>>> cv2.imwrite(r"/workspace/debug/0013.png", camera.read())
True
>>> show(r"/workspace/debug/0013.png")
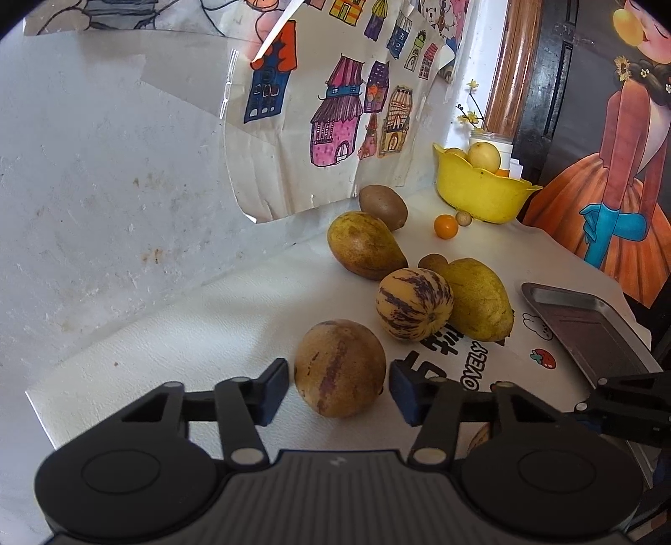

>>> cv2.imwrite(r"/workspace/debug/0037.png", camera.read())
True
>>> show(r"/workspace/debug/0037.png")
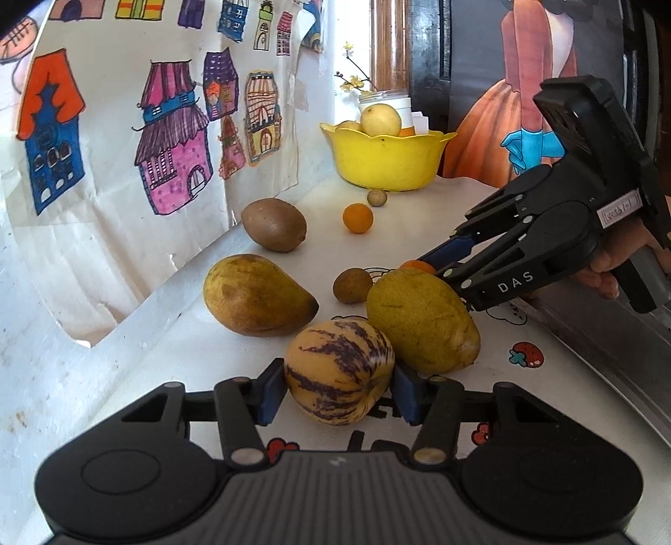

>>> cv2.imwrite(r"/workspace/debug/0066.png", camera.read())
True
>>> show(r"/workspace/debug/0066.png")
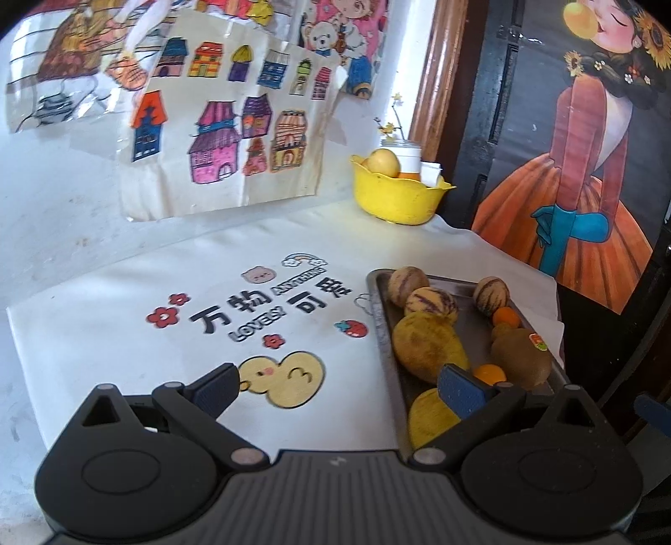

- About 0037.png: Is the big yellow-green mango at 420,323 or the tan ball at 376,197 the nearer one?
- The big yellow-green mango
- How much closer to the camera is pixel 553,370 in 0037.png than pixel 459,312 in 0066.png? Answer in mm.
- 188 mm
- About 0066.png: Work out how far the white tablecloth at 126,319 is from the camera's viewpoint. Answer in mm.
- Around 239 mm
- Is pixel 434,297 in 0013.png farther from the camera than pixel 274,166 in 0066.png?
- No
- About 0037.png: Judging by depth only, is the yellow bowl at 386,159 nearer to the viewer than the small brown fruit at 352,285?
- No
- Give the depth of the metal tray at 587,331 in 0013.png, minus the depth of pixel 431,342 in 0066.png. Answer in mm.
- 51 mm
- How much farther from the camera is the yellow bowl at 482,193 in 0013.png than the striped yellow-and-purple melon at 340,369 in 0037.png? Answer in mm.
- 342 mm
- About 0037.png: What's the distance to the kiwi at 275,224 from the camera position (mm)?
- Around 281 mm
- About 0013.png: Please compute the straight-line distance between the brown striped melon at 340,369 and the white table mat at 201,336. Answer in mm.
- Around 94 mm
